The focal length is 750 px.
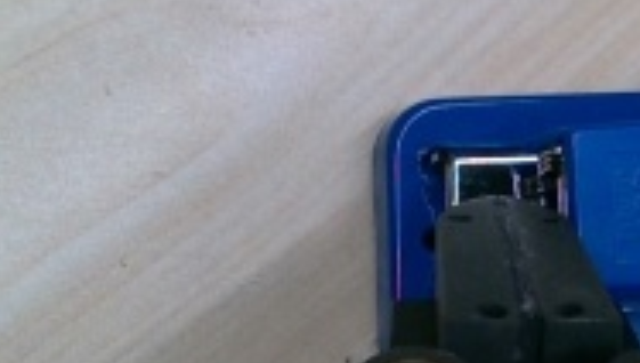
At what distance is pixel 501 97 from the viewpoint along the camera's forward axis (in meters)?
0.126

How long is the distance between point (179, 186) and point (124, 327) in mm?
25

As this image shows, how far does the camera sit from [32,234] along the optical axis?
0.129 meters

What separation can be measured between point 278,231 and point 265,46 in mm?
33

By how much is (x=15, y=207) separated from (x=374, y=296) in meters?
0.060

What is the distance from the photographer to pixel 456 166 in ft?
0.367

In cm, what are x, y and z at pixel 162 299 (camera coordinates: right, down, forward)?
(-2.5, 2.0, 12.7)

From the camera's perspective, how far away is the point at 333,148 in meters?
0.133

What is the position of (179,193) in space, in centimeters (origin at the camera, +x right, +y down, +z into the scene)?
(-2.3, 0.2, 13.1)

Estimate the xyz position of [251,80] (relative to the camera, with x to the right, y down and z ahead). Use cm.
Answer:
(-1.1, -1.7, 13.6)

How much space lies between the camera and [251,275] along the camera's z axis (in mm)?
128

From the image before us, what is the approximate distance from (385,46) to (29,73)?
0.060 m

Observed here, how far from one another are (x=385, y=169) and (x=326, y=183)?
0.42 inches

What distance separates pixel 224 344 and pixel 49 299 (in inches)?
1.12

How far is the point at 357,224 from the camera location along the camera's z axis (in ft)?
0.421

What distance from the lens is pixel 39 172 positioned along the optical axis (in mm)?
132

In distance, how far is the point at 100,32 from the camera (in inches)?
5.43

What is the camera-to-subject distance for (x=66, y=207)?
0.131 m
